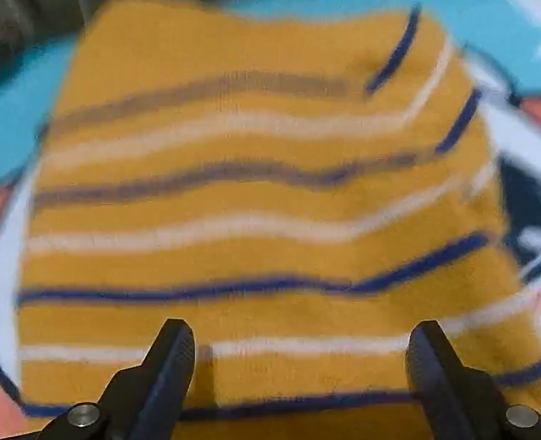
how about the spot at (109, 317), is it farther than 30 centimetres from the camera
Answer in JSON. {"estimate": false}
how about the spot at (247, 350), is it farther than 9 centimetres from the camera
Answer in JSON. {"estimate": true}
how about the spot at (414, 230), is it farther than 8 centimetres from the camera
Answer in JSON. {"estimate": true}
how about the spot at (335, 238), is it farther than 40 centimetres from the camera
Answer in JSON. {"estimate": false}
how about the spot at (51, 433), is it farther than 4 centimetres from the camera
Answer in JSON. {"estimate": true}
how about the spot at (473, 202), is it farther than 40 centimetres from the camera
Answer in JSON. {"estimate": false}
